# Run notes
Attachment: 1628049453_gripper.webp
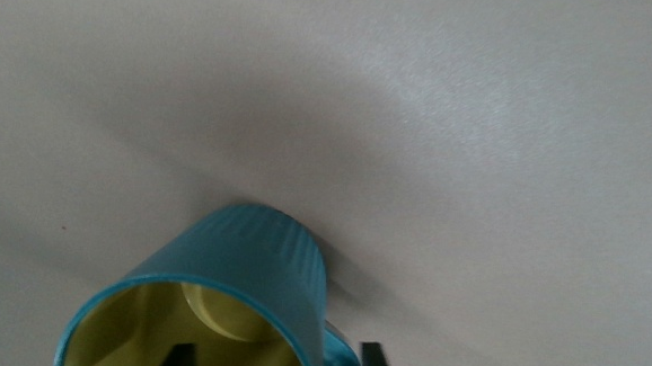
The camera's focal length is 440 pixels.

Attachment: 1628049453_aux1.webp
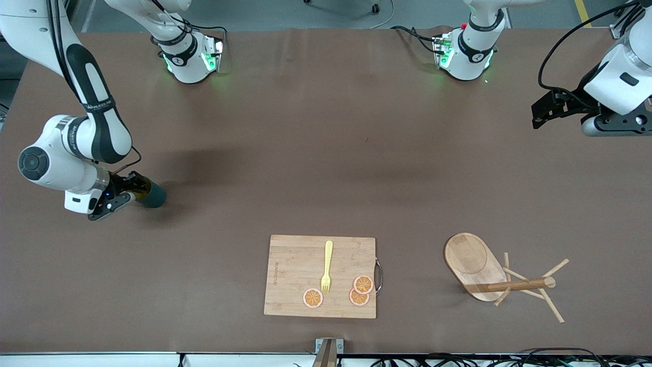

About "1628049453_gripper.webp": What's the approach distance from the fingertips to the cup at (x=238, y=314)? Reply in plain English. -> It's 5.1 centimetres.
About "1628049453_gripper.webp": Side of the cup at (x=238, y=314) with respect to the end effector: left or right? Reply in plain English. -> Left, I think.
